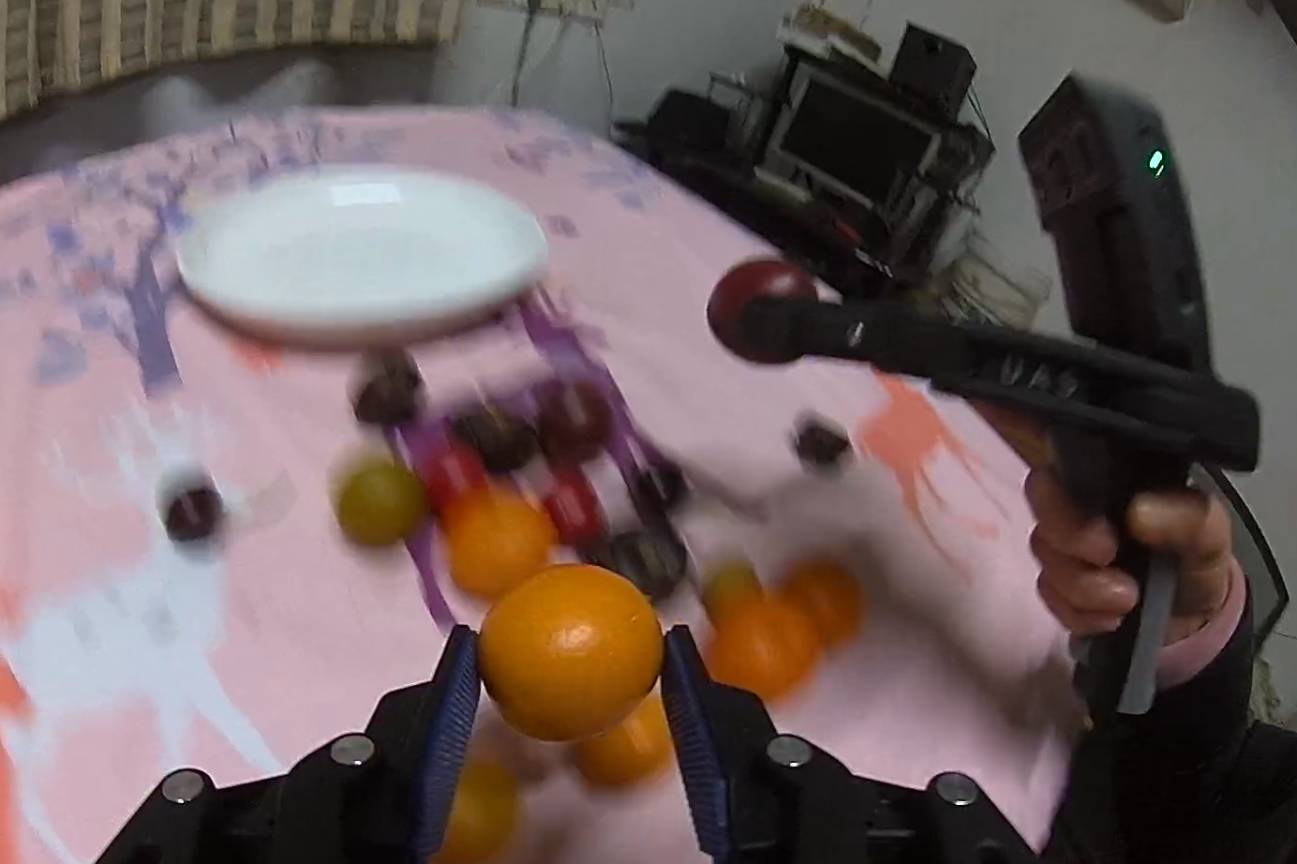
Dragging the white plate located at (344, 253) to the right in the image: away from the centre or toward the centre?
toward the centre
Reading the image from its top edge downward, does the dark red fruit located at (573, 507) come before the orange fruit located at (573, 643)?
yes
